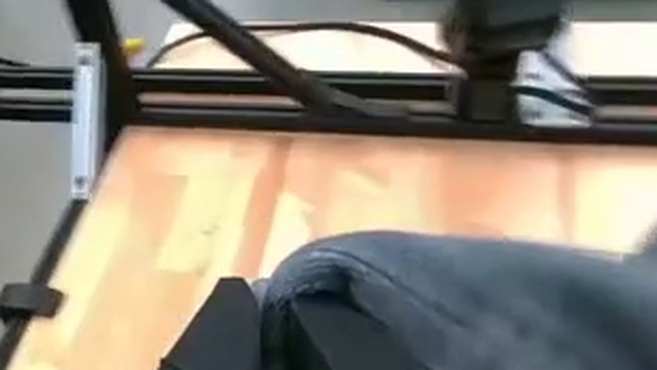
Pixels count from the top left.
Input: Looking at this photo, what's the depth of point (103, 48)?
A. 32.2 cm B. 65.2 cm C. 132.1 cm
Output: B.
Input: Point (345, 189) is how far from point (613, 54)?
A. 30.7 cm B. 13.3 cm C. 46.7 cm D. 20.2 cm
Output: A.
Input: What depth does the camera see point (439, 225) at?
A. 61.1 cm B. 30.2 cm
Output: A.
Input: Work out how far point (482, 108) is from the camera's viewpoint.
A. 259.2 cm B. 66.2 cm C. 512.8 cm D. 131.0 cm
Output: B.
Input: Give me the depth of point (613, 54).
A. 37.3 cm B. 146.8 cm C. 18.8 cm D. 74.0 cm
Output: D.
